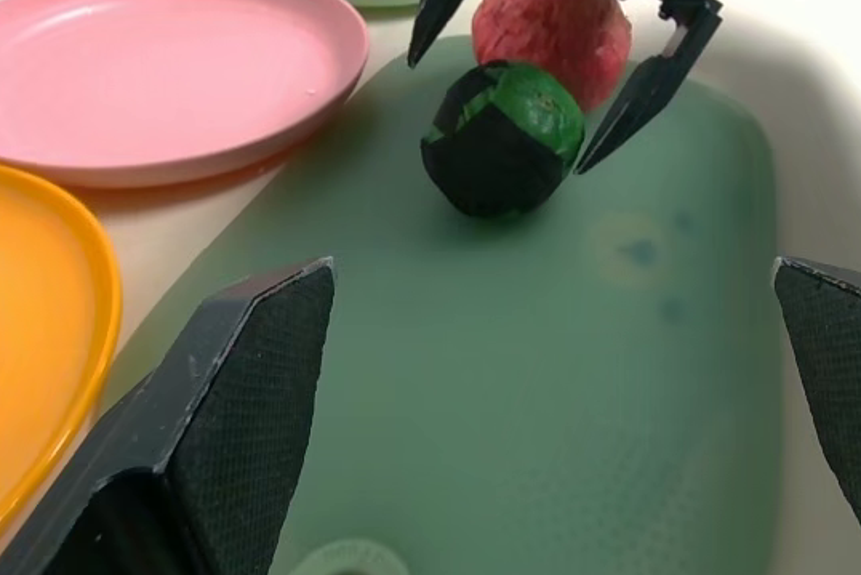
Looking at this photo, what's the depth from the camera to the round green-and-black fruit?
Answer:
9 in
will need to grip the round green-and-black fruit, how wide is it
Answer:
2 in
